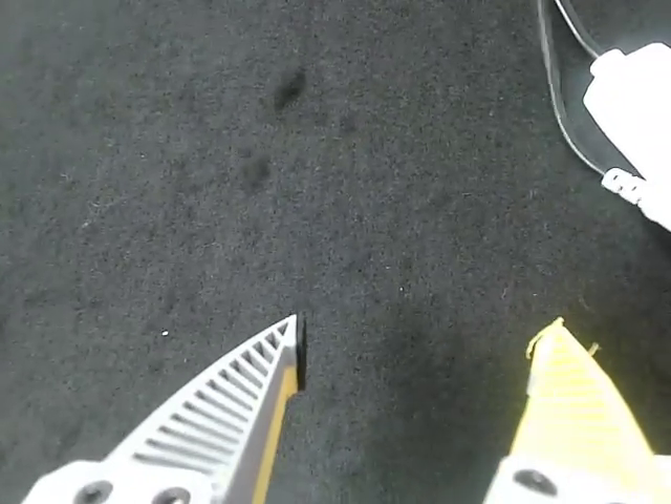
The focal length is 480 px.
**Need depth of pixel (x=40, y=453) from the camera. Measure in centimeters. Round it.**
17 cm

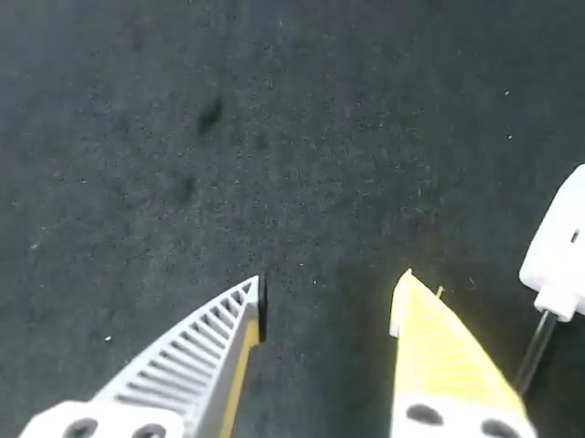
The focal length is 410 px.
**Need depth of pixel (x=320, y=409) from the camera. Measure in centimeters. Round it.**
16 cm

